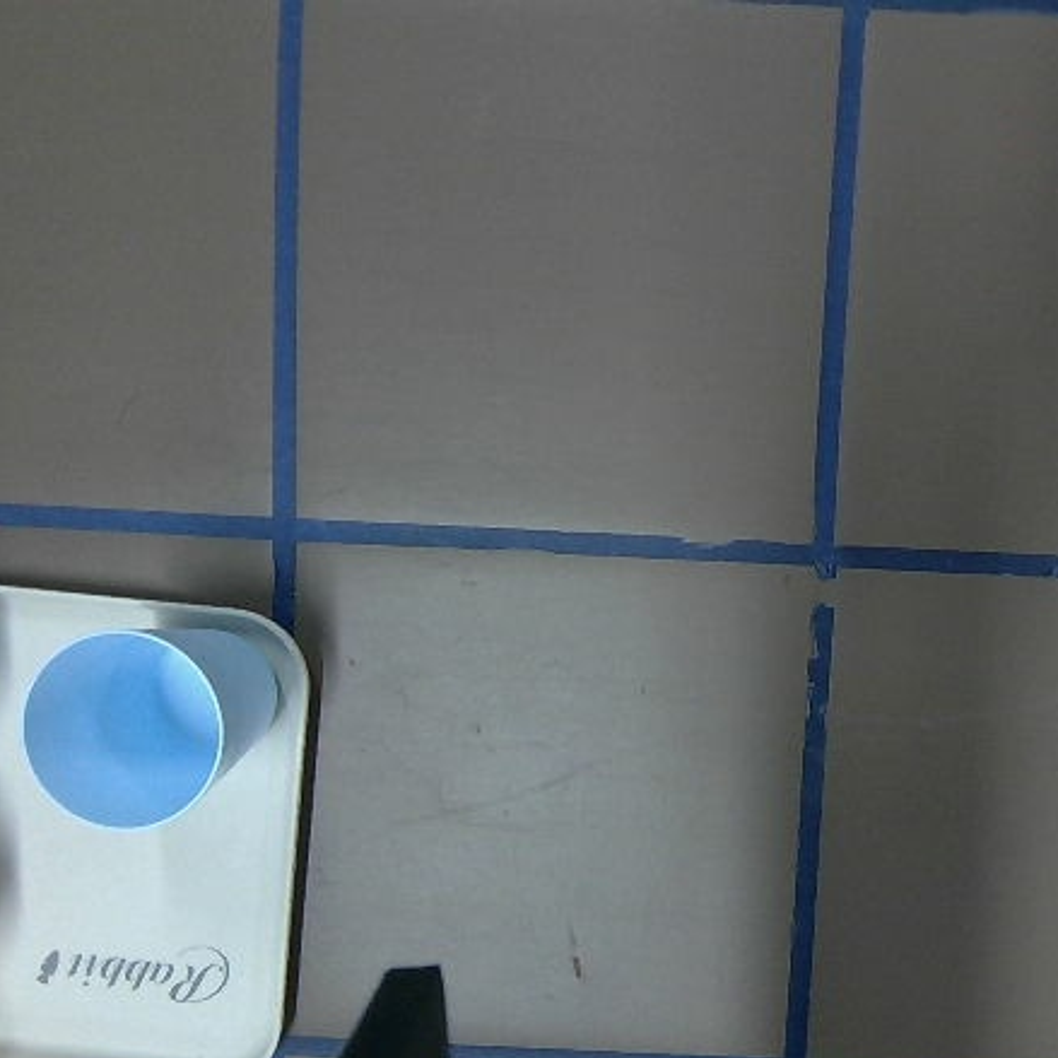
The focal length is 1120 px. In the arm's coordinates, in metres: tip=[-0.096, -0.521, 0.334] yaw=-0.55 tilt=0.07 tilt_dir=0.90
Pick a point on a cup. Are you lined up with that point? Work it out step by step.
Cup: pixel (140, 716)
Spot straight below the gripper: (724, 676)
Offset right in the picture ~ -0.252 m
Offset up in the picture ~ -0.009 m
Picture right, in the arm's axes = (cos(yaw), sin(yaw)) = (cos(-0.55), sin(-0.55)) = (0.853, -0.523)
Picture up, in the arm's axes = (-sin(yaw), cos(yaw)) = (0.523, 0.853)
Move = offset right * picture right + offset up * picture up = -0.252 * (0.853, -0.523) + (-0.009) * (0.523, 0.853) = (-0.220, 0.124) m
Target = tip + move = (-0.096, -0.521) + (-0.220, 0.124) = (-0.316, -0.397) m
Distance to move = sqrt((-0.220)**2 + 0.124**2) = 0.253 m
Lined up (within 0.02 m)? 0.253 >= 0.02, so no
